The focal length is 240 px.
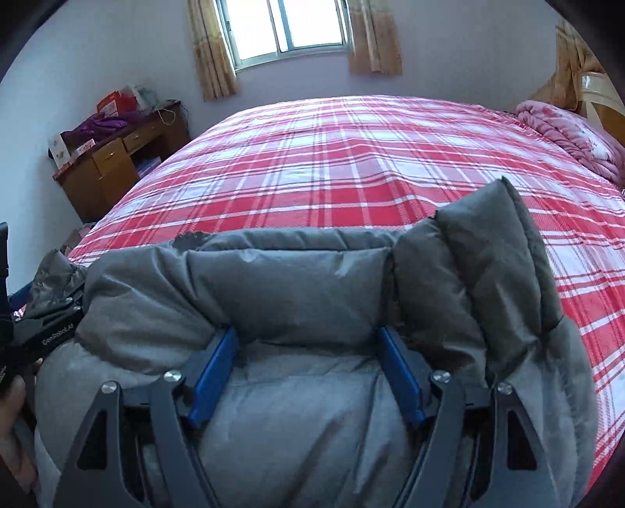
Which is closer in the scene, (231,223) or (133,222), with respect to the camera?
(231,223)

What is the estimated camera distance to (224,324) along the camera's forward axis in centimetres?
11.6

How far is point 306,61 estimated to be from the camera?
1.341m

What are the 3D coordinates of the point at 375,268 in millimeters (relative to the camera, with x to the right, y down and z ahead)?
(34, 1, 115)

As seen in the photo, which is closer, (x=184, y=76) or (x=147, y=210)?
(x=147, y=210)

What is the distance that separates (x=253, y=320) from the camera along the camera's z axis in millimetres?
114

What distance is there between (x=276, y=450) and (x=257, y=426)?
11mm

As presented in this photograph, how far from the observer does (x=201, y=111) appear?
5.477 feet

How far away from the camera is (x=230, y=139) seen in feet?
1.828

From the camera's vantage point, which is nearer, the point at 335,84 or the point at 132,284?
the point at 132,284

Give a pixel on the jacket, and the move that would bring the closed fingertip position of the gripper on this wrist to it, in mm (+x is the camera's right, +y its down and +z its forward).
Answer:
[293, 281], offset (-7, -29, -16)

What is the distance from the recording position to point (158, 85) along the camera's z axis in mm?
1423

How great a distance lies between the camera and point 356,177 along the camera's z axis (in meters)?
0.281

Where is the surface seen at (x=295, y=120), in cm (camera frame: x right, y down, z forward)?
(-2.8, -41.2, 58.9)

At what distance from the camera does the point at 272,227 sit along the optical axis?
23.3cm

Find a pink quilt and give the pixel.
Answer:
[566,133]

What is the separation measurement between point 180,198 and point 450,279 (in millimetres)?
366

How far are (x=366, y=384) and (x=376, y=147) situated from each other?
0.373 metres

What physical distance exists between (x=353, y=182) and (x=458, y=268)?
0.201 metres
